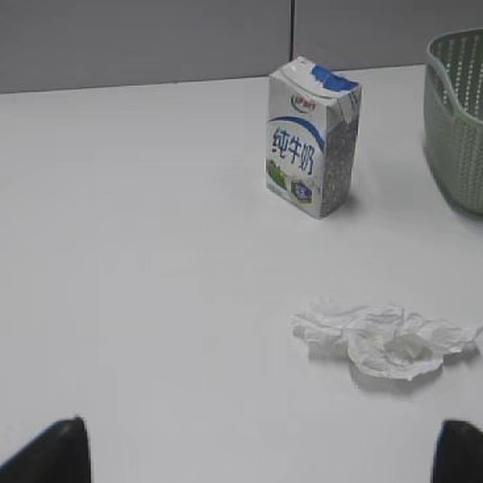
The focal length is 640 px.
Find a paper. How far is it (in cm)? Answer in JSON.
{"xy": [392, 342], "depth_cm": 42.4}
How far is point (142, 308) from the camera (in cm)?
47.1
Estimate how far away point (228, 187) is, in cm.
56.6
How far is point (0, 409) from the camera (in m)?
0.41
